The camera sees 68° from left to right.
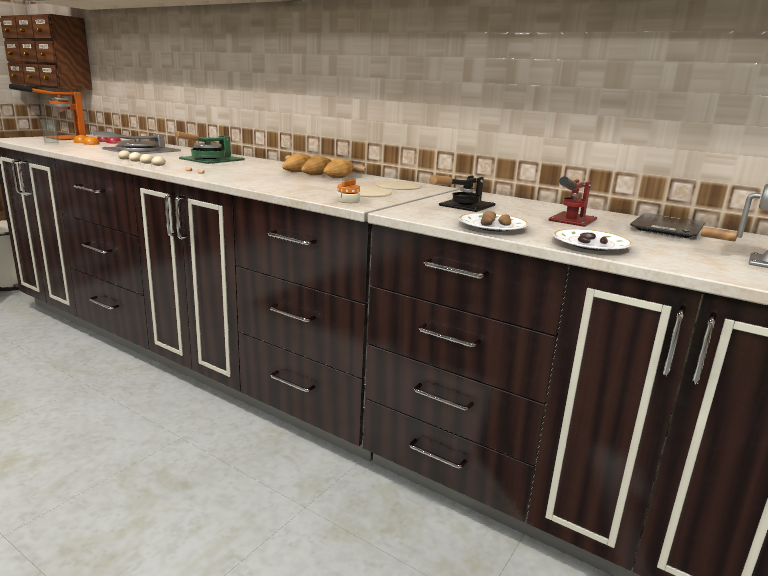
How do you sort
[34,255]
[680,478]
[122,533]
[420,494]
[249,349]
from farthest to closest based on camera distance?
1. [34,255]
2. [249,349]
3. [420,494]
4. [122,533]
5. [680,478]

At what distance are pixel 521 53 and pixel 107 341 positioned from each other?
228.6 cm

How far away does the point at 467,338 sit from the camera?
156.1cm

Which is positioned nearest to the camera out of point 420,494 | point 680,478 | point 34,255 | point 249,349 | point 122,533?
point 680,478

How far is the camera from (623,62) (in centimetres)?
169.2

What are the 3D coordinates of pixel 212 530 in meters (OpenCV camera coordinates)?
(-0.504, 0.712, 1.659)

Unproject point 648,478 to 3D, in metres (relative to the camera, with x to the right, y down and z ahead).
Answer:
(0.643, 0.463, 1.375)

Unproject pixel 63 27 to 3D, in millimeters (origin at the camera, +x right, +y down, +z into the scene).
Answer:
(-1709, -1389, 3014)

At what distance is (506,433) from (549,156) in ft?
3.03

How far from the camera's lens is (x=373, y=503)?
70.89 inches

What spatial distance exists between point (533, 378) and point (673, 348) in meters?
0.36

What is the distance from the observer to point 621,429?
138.1 centimetres

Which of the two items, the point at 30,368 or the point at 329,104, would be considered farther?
the point at 30,368

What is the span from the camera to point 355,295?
174.8cm

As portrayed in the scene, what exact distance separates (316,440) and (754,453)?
1387 mm

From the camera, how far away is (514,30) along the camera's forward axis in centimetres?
184.4

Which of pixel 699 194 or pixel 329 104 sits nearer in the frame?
pixel 699 194

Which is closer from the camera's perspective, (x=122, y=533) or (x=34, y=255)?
(x=122, y=533)

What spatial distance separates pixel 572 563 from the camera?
1.61 metres

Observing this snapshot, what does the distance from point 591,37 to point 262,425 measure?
5.764 ft

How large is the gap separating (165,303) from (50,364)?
0.69m

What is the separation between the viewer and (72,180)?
2492 mm

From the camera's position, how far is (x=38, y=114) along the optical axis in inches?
140.18
